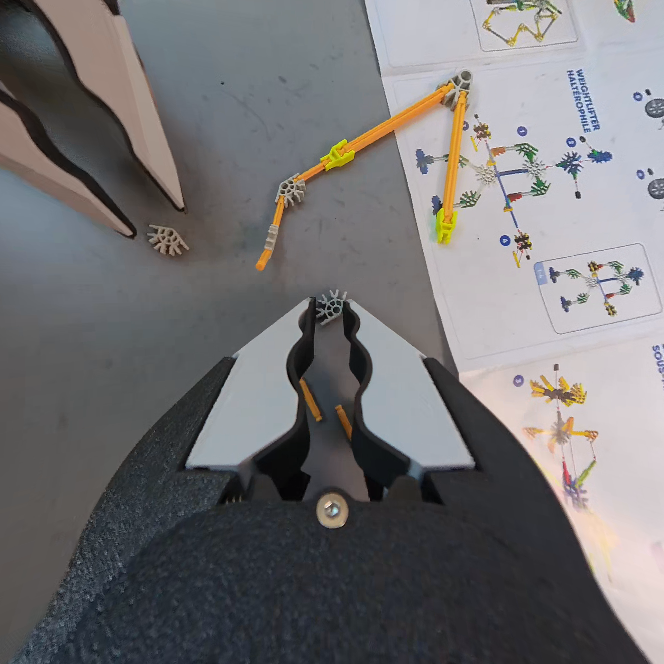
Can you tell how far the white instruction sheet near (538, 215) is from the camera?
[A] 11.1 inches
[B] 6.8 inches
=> [B]
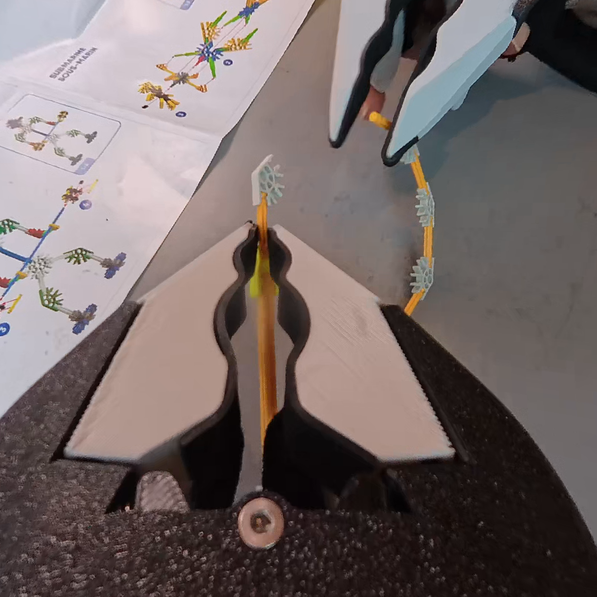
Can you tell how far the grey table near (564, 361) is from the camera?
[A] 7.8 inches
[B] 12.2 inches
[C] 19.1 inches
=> [A]
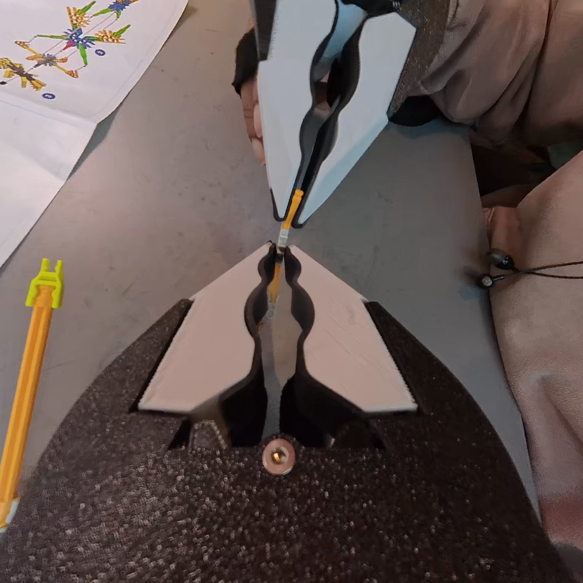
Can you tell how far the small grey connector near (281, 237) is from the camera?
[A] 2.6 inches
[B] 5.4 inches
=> [B]
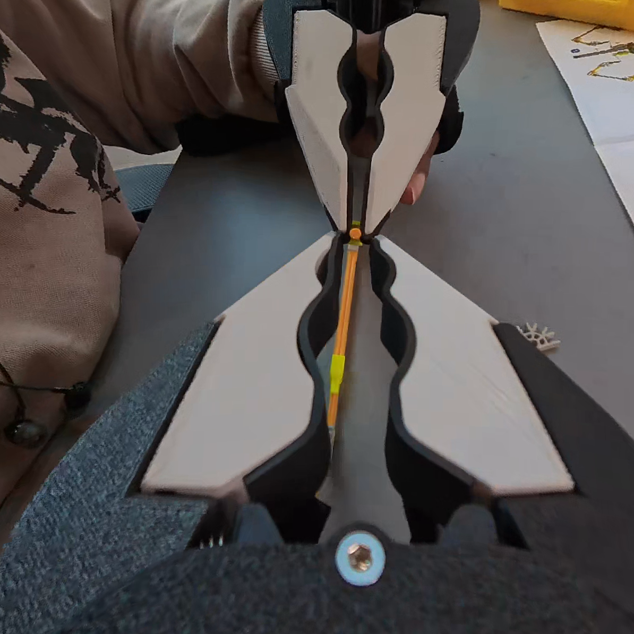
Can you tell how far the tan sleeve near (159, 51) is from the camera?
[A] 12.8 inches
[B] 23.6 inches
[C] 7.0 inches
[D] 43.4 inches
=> [A]
